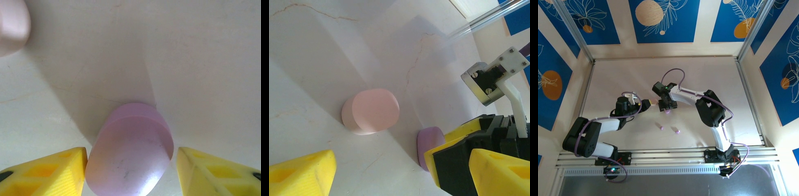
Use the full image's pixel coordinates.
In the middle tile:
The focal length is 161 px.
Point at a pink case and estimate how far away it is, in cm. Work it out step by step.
Pixel: (373, 111)
Edges: (364, 90), (376, 132)
Size in pixels = √((376 - 364)² + (132 - 90)²) = 44 px
Actual size ≈ 3.9 cm
Depth = focal length · actual size / size in pixels = 161 · 3.9 / 44 = 14.3 cm
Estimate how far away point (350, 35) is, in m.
0.186
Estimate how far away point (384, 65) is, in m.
0.215
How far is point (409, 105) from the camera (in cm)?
23.1
